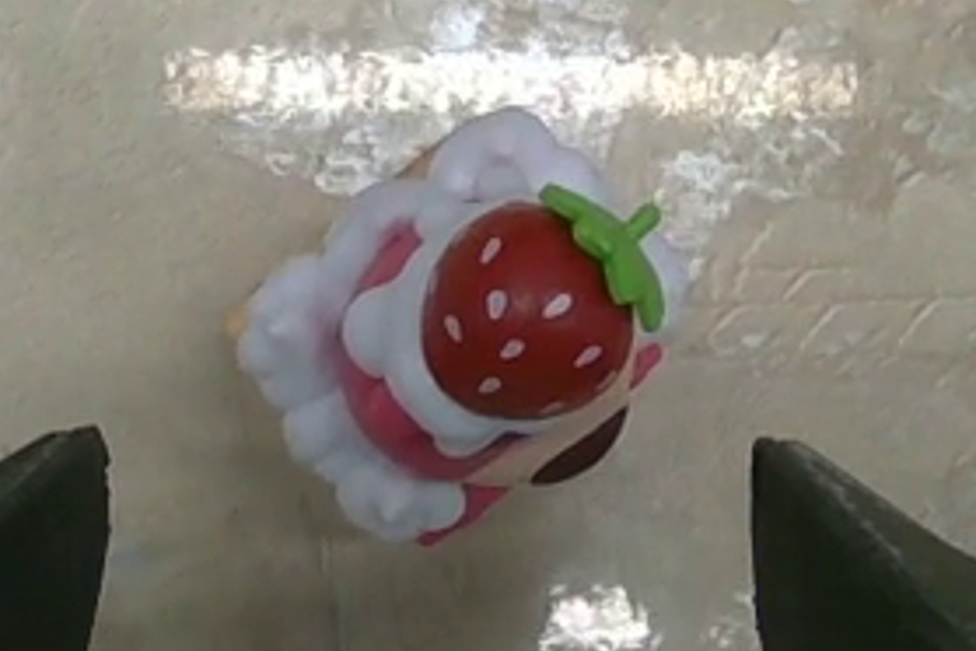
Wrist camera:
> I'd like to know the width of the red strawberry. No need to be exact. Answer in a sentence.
The breadth of the red strawberry is about 2 cm.
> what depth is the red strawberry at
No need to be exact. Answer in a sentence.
The red strawberry is at a depth of 13 cm.
